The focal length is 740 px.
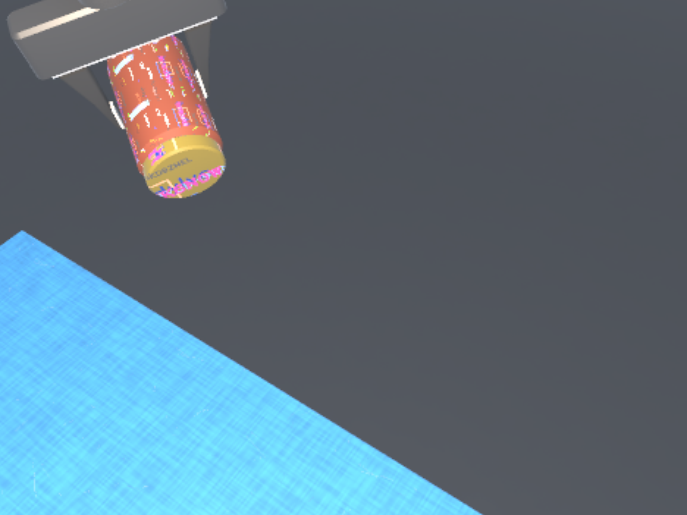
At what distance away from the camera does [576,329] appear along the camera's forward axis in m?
1.774

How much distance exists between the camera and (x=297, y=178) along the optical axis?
6.934 ft

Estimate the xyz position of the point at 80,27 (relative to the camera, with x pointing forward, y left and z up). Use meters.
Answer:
(0.493, 0.182, 0.159)

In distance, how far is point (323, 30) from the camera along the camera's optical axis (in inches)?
106.27

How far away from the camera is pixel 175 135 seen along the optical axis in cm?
57.0

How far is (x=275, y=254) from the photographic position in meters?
1.900

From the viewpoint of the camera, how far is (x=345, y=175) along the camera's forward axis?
6.990 feet

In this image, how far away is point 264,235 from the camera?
194.7 centimetres

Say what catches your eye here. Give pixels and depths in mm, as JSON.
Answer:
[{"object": "jar", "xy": [166, 119], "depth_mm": 572}]

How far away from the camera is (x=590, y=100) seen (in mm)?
2433

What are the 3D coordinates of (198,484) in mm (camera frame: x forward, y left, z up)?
(770, 153, -240)
